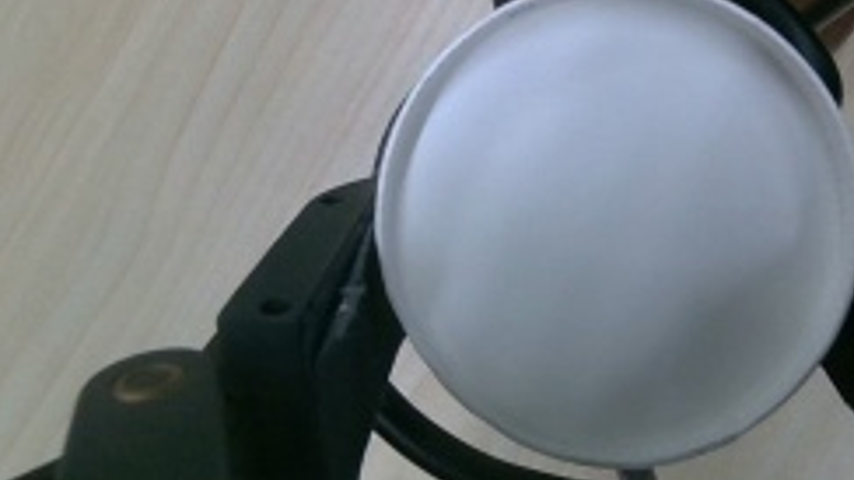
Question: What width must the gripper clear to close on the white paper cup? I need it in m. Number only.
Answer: 0.051

